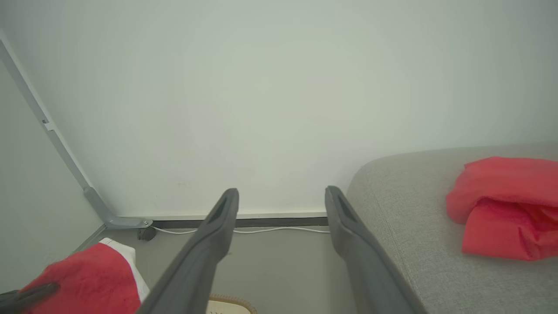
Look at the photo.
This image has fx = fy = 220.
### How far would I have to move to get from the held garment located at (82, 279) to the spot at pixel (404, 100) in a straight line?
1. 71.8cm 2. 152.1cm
1. 71.8cm

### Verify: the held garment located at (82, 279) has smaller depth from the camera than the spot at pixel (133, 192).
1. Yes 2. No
1. Yes

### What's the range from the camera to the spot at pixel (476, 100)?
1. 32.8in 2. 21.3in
2. 21.3in

